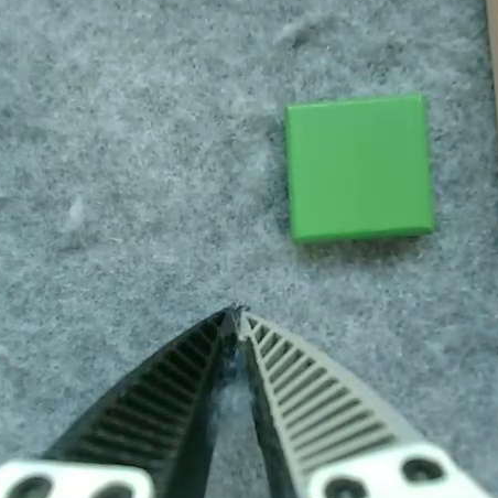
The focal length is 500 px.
Measured across, the green square at pixel 359,176 comes to 3.4 cm.
